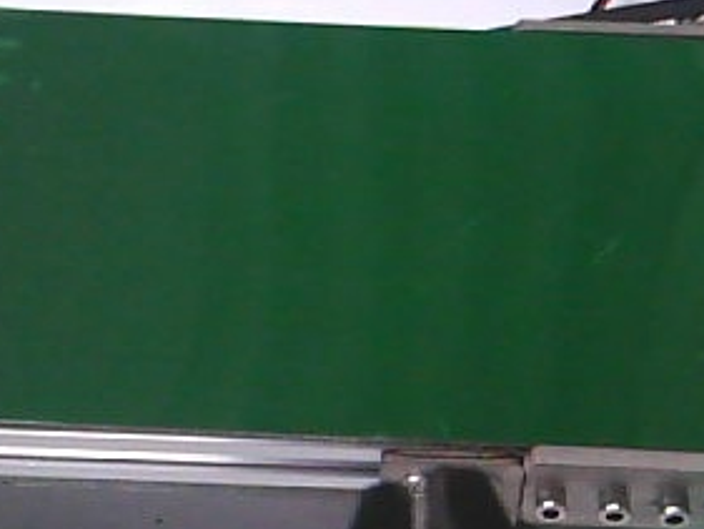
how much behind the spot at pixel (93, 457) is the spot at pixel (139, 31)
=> Around 8.5 cm deeper.
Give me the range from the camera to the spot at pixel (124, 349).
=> It's roughly 30.3 cm from the lens.
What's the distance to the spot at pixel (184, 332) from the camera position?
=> 30.6 cm, roughly.
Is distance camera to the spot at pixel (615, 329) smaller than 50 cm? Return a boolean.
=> true
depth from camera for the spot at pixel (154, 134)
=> It's 34.9 cm away.
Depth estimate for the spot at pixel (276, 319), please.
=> I'd say 30.9 cm.
